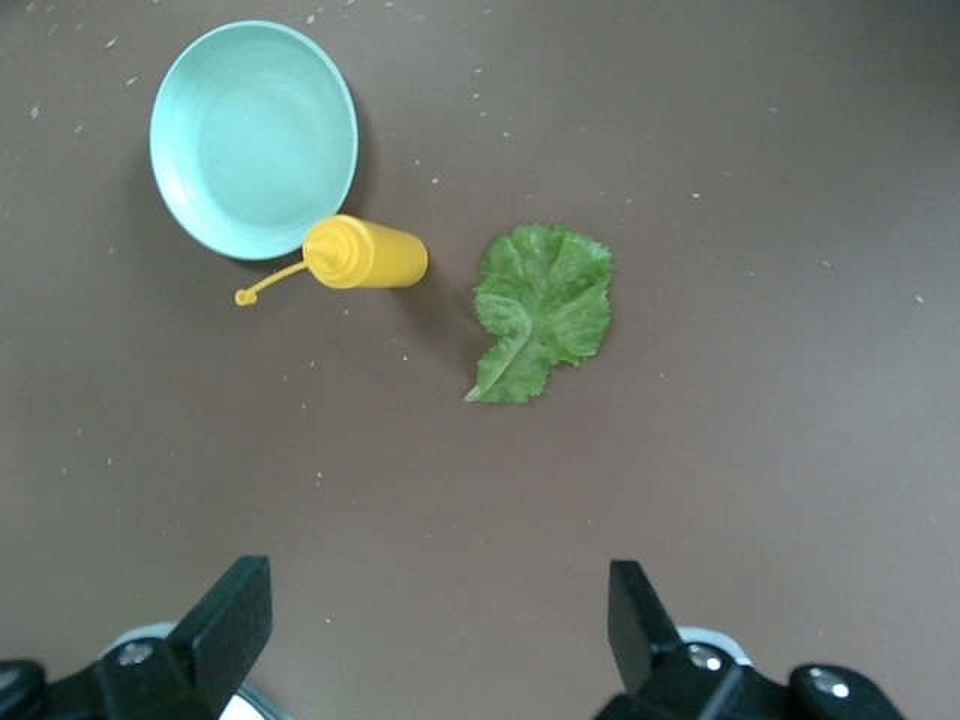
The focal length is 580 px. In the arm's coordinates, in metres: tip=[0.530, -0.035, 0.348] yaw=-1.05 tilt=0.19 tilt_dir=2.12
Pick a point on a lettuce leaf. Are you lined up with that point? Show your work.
Lettuce leaf: at (542, 300)
Going straight down, the gripper lands at: (543, 383)
Error right in the picture ~ 0.000 m
Error up in the picture ~ 0.072 m
Picture right, in the arm's axes = (cos(yaw), sin(yaw)) = (cos(-1.05), sin(-1.05)) = (0.498, -0.867)
Picture up, in the arm's axes = (-sin(yaw), cos(yaw)) = (0.867, 0.498)
Move = error right * picture right + error up * picture up = 0.000 * (0.498, -0.867) + 0.072 * (0.867, 0.498) = (0.062, 0.036) m
Goal = tip + move = (0.530, -0.035) + (0.062, 0.036) = (0.592, 0.001) m
Distance to move = sqrt(0.062**2 + 0.036**2) = 0.072 m
Lined up (within 0.02 m)? 0.072 >= 0.02, so no
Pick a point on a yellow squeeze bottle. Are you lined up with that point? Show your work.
Yellow squeeze bottle: at (348, 251)
Going straight down, the gripper lands at: (543, 383)
Error right in the picture ~ -0.110 m
Error up in the picture ~ 0.105 m
Picture right, in the arm's axes = (cos(yaw), sin(yaw)) = (cos(-1.05), sin(-1.05)) = (0.498, -0.867)
Picture up, in the arm's axes = (-sin(yaw), cos(yaw)) = (0.867, 0.498)
Move = error right * picture right + error up * picture up = -0.110 * (0.498, -0.867) + 0.105 * (0.867, 0.498) = (0.036, 0.148) m
Goal = tip + move = (0.530, -0.035) + (0.036, 0.148) = (0.566, 0.113) m
Distance to move = sqrt(0.036**2 + 0.148**2) = 0.152 m
Lined up (within 0.02 m)? 0.152 >= 0.02, so no
